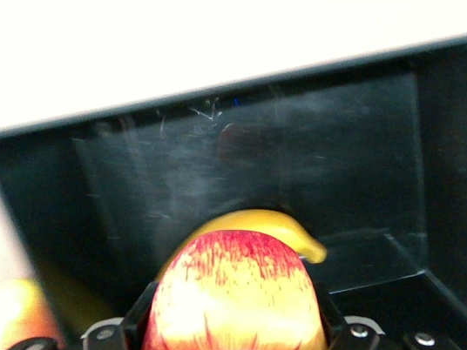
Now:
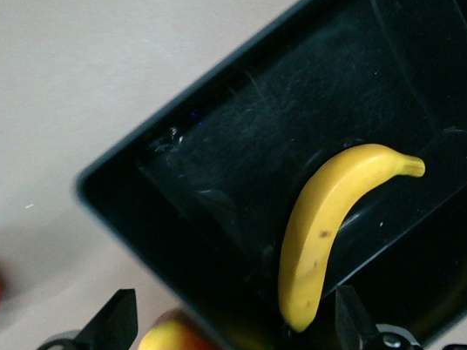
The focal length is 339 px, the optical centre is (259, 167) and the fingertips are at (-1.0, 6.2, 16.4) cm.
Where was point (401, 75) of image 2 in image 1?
[341, 169]
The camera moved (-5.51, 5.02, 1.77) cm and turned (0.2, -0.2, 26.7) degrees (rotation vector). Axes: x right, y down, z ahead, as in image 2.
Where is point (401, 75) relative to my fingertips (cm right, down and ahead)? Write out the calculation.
Same point in image 1: (341, 169)
Lens distortion: small
Corrected for the turn = (341, 169) rotated by (-0.2, 0.2, -26.7) degrees = (335, 133)
Shift in x = 335 - 401 = -66 px
Pixels from centre = 335 - 259 = 76 px
Depth = (focal length · move right - pixels from centre · move ahead) / shift = (339 · (-5.51) - 76 · 1.77) / (-66) = (-1867.89 - 134.52) / (-66) = -2002.41 / (-66) = 30.3 cm
Right of the camera = (x - centre x) · depth / focal length = (401 - 259) · 30.3 / 339 = 12.7 cm
Down from the camera = (y - centre y) · depth / focal length = (75 - 167) · 30.3 / 339 = -8.2 cm
Offset = (right, down, depth) - fingertips = (12.7, -8.2, 30.3) - (-1.0, 6.2, 16.4) = (13.7, -14.4, 13.9) cm
Between the fingers? no
